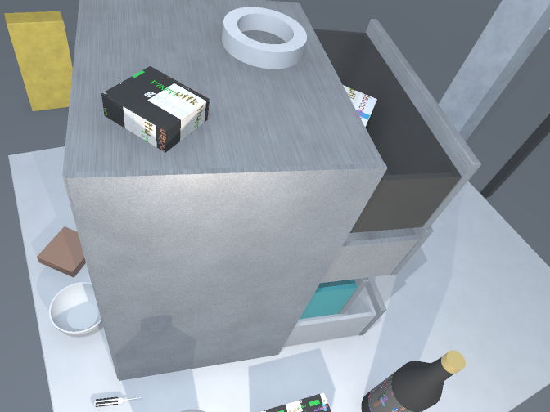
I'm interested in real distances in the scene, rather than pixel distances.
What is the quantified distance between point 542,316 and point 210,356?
87.6 cm

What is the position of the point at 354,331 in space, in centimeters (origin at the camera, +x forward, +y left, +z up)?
(92.7, -17.6, -27.8)

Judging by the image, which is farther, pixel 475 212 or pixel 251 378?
pixel 475 212

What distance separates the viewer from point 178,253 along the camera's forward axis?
0.496 meters

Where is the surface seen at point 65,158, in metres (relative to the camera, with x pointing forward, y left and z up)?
(0.377, 0.190, 0.043)

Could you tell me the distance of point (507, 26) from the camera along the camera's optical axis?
1.709m

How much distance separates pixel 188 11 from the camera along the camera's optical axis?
58.6cm

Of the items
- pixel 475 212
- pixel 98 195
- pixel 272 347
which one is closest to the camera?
pixel 98 195

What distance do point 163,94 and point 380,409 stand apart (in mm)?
690

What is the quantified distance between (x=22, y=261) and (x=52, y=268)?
822mm

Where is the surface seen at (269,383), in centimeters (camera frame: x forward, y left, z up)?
(85.2, 1.1, -36.3)

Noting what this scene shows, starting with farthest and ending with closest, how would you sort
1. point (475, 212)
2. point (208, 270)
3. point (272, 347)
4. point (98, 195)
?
point (475, 212)
point (272, 347)
point (208, 270)
point (98, 195)

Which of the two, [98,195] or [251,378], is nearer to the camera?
[98,195]

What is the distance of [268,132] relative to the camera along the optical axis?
456 mm

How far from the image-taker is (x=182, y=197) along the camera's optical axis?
418mm

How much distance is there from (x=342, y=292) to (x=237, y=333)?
19.9 centimetres

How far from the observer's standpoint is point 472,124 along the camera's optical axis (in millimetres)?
2029

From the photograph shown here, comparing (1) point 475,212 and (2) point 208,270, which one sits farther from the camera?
(1) point 475,212

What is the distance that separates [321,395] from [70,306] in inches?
21.04

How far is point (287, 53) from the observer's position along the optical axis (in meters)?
0.527

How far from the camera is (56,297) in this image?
32.59 inches

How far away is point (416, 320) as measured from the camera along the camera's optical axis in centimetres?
101.6

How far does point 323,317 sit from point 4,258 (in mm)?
1293
